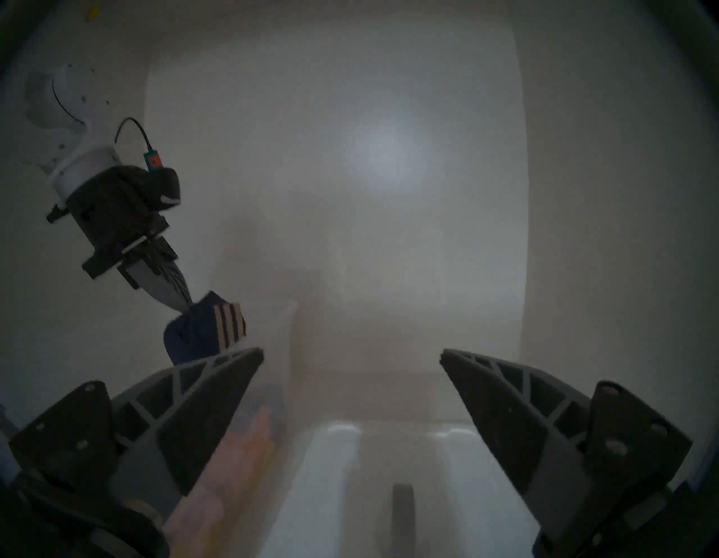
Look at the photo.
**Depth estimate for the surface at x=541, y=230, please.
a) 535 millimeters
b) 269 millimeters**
a

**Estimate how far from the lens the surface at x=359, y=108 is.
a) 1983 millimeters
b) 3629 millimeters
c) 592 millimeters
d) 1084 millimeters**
c

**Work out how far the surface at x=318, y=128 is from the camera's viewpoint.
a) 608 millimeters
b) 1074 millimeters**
a

